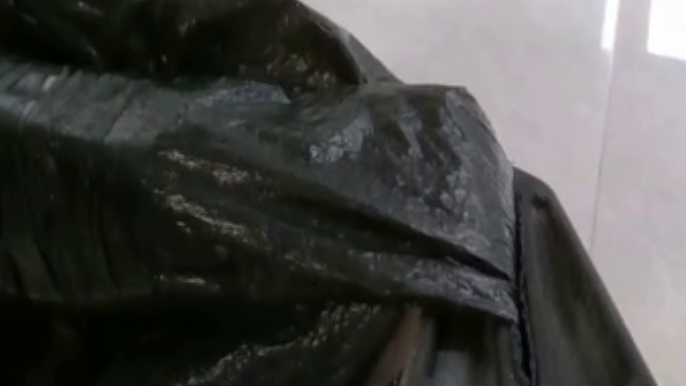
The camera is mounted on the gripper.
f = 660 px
**Q: distance between the spot at pixel (656, 173) and the spot at pixel (575, 163), in centimeters? Just the number.**
6.3

**Please tell me the depth of the spot at pixel (640, 33) as seen from the camera. In centimeters, please. Just the number.**
49.0

**Give me the depth of the spot at pixel (656, 173). In centimeters, please. Just the number.**
46.7

**how far away is the spot at pixel (575, 163) from the camera in this shot
In centimeters, please. Just the number.**
47.5

**Distance of the spot at pixel (516, 135) from camera < 90 centimetres?**
yes

**The spot at pixel (437, 27) is less than 22 centimetres from camera, true?**
no

**Could you estimate how far the spot at pixel (561, 47) is from the camera, in centimeters? Just the number.**
49.5

**How far away does the spot at pixel (601, 151) sit from the point where this was shot, in centimeters? Just the number.**
47.5

